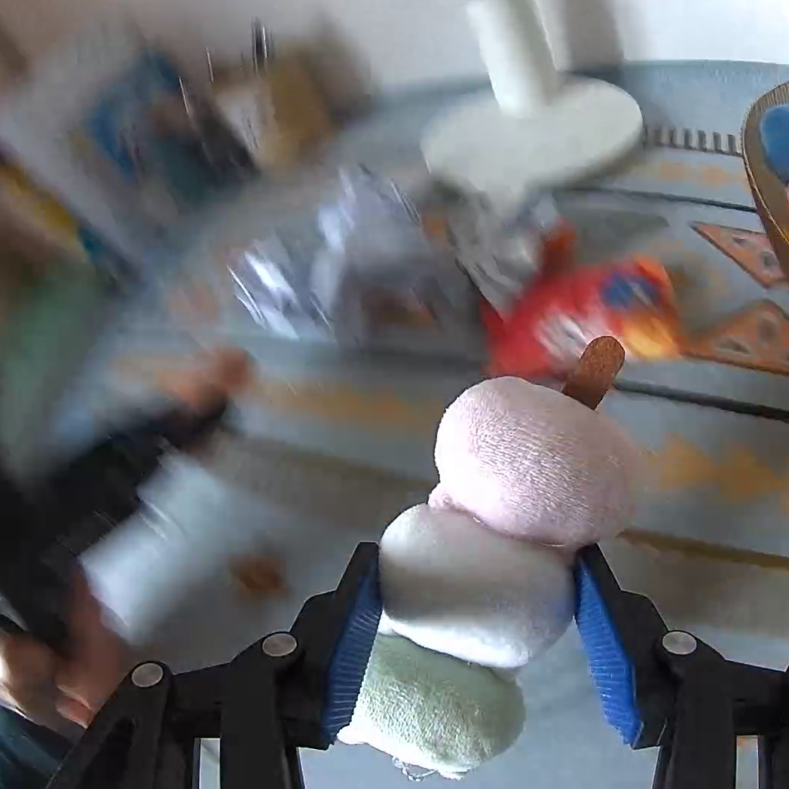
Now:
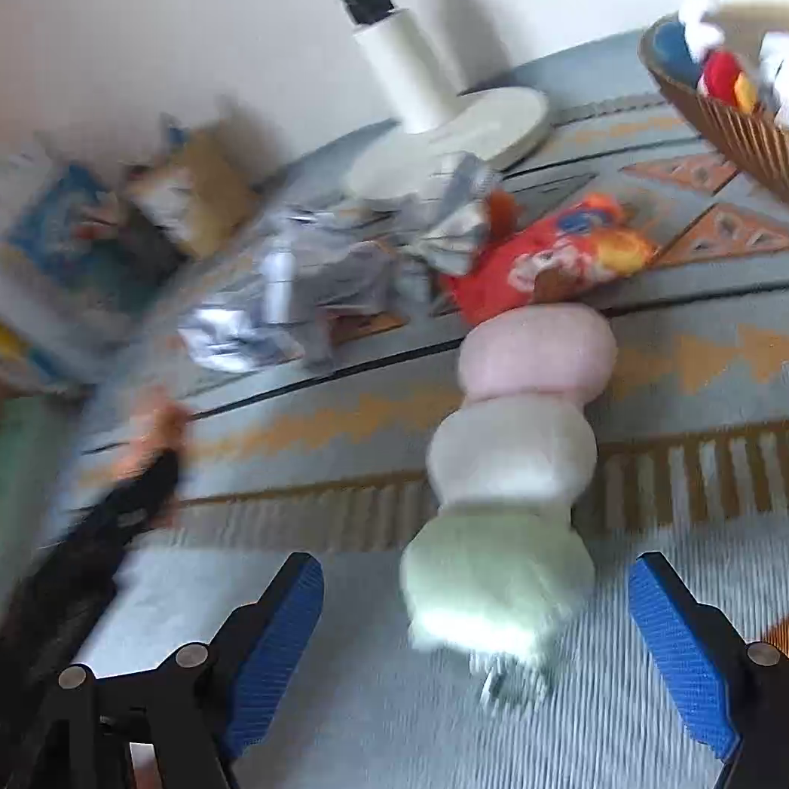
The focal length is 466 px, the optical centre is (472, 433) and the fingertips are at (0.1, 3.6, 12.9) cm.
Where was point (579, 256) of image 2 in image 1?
[606, 334]
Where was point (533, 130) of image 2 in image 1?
[621, 145]
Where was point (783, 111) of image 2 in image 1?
out of view
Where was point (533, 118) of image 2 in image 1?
[625, 132]
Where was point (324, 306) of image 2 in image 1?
[368, 292]
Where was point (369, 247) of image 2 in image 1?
[421, 247]
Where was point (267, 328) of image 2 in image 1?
[311, 298]
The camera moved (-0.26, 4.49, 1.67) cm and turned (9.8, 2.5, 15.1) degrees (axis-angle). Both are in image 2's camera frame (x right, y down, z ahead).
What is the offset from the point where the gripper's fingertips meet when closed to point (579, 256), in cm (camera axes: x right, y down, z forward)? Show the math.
Match in image 1: (606, 334)
Lens distortion: small
Corrected for the turn = (606, 334) rotated by (-9.8, -2.5, -15.1) degrees = (562, 387)
Shift in y = 387 − 256 = 131 px
Pixels from centre = 387 − 433 = -46 px
Depth = (focal length × move down − pixels from centre × move ahead) / shift = (466 × 4.49 − (-46) × 1.67) / 131 = (2092.34 − (-76.82)) / 131 = 2169.16 / 131 = 16.6 cm
Right of the camera ≈ 4.1 cm
Down from the camera ≈ -6.8 cm
Offset = (right, down, depth) − fingertips = (4.1, -6.8, 16.6) − (0.1, 3.6, 12.9) = (4.0, -10.4, 3.7) cm
If I closed now, would that point be between the fingertips? no
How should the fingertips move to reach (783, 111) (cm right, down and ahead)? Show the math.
Match in image 1: out of view, so can't triangulate
Depth by eye ≈ 13.0 cm
Right of the camera ≈ 13.4 cm
Down from the camera ≈ -13.9 cm
Offset = (right, down, depth) − fingertips = (13.4, -13.9, 13.0) − (0.1, 3.6, 12.9) = (13.3, -17.5, 0.1) cm
If I closed now, would that point be between the fingertips? no
